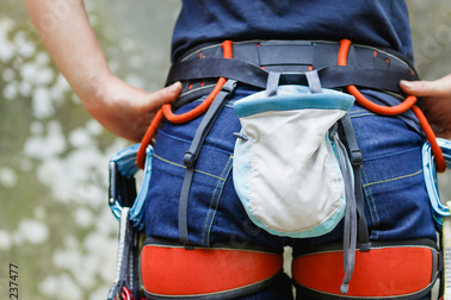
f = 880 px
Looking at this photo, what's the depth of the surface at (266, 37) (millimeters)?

1019 millimeters, roughly.

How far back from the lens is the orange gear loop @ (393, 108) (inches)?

39.8 inches, roughly.

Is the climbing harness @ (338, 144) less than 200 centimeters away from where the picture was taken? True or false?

true

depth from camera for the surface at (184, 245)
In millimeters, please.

The camera is 979 millimeters from the surface at (184, 245).

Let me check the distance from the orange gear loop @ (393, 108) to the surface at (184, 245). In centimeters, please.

~28.5 centimeters

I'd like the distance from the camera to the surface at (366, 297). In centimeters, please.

It's roughly 98.1 centimeters from the lens.

